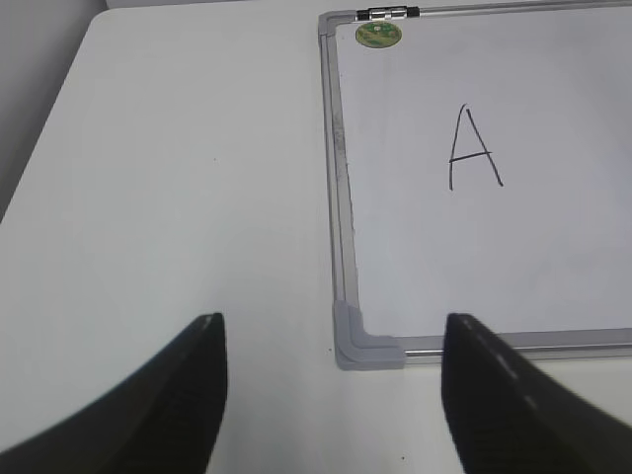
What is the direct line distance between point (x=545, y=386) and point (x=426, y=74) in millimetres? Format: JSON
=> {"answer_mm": 496}
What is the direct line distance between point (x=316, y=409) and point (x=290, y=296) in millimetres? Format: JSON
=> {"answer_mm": 87}
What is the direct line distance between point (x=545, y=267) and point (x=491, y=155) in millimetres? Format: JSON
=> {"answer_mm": 123}
